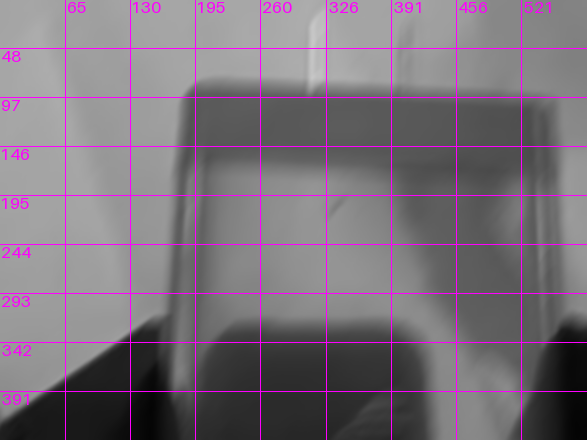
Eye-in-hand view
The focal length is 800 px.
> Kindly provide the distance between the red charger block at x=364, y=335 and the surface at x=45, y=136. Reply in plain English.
Roughly 0.196 m.
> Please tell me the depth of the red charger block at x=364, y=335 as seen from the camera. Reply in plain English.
Its depth is about 0.088 m.
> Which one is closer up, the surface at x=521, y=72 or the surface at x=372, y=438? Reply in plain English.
It looks like the surface at x=372, y=438 is nearer.
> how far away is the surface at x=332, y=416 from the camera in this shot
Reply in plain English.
About 0.086 m from the camera.
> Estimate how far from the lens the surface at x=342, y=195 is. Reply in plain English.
Estimated at 0.091 m.
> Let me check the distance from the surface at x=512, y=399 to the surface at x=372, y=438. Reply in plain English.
That's roughly 0.016 m.
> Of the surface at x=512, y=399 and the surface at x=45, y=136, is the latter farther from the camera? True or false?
True.
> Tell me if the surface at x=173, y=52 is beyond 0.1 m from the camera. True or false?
True.
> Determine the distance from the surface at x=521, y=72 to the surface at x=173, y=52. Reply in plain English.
Around 0.117 m, point to point.
